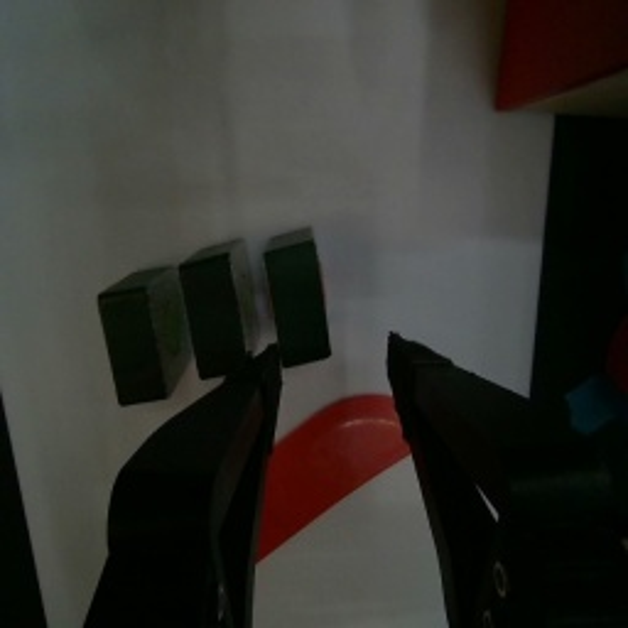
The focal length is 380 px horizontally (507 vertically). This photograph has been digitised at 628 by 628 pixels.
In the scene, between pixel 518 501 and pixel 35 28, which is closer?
pixel 518 501

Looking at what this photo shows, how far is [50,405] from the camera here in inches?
7.58

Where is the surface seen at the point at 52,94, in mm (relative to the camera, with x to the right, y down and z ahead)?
(-118, -74, 170)

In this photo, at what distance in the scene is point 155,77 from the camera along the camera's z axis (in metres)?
0.168

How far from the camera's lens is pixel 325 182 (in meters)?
0.177

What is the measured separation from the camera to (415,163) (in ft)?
0.575

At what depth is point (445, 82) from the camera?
0.550 feet

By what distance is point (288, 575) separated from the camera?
20.8cm

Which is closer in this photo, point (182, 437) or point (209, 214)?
point (182, 437)

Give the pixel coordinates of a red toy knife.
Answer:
(320, 482)

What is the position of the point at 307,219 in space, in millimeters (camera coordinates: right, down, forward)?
(-4, -33, 179)

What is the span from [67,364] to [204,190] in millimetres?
96

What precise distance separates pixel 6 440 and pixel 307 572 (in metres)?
0.164

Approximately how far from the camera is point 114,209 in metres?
0.179

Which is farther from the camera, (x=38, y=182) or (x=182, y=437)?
(x=38, y=182)

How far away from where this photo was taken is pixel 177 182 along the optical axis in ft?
0.579

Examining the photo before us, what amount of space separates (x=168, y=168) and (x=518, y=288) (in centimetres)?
17.0

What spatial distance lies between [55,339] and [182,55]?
0.394ft
